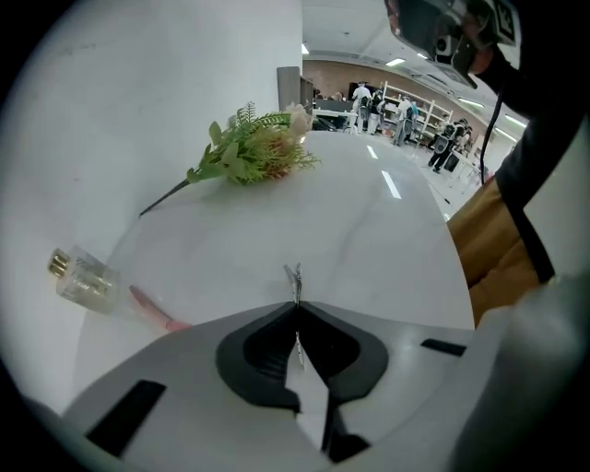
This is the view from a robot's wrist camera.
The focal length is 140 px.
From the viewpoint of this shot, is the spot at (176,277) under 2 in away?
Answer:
nope
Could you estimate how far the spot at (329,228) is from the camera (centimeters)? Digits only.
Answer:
16.7
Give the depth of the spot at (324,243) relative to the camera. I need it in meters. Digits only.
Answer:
0.153
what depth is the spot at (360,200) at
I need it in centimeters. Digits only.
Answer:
19.7
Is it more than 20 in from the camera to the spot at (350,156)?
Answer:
nope
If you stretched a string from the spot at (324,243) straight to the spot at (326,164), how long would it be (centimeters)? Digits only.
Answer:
19.0
